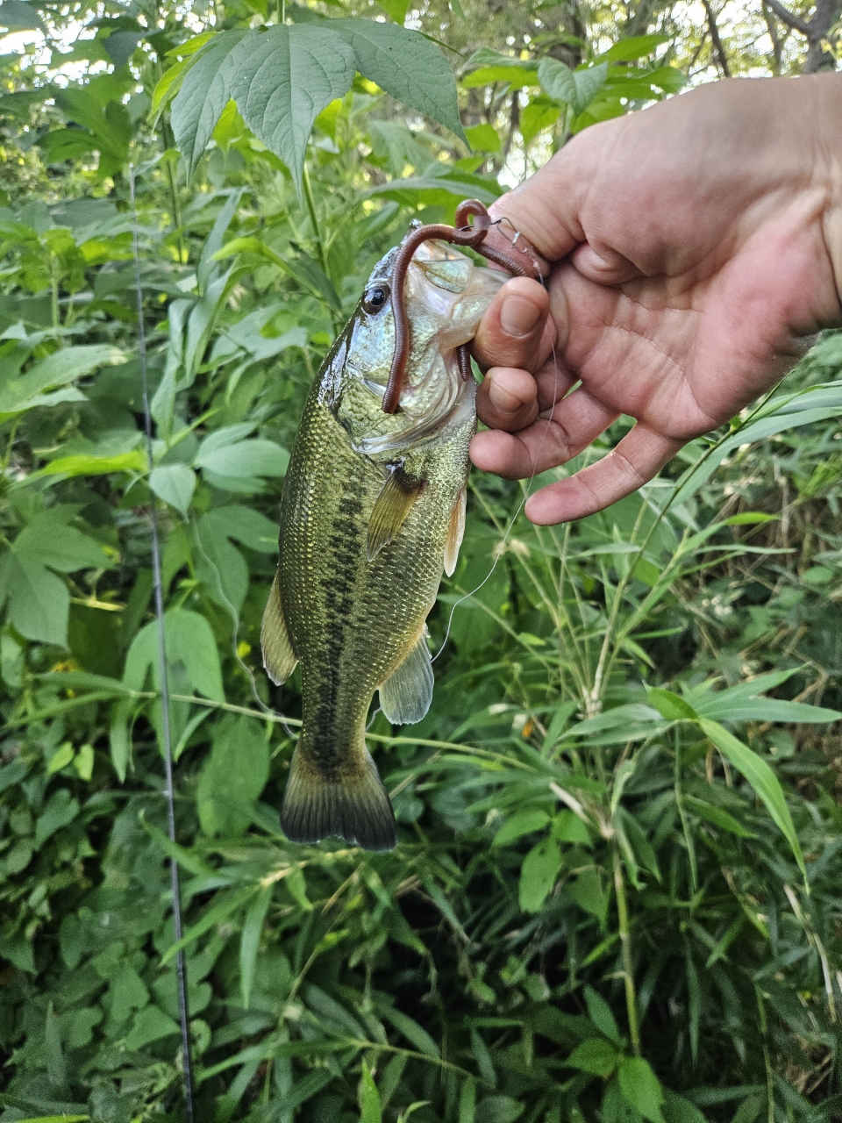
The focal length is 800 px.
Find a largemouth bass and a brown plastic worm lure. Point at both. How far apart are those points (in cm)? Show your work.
Largemouth bass: pixel (374, 532), depth ~ 25.5 cm
Brown plastic worm lure: pixel (460, 239), depth ~ 23.6 cm
Difference in the image plane ~ 8.9 cm
Depth difference = 25.5 - 23.6 = 1.9 cm
Straight-line distance = sqrt(difference in the image plane**2 + depth difference**2) = sqrt(8.9**2 + 1.9**2) = 9.1 cm
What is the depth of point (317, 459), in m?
0.261
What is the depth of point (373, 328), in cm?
25.2
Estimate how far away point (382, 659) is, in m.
0.283
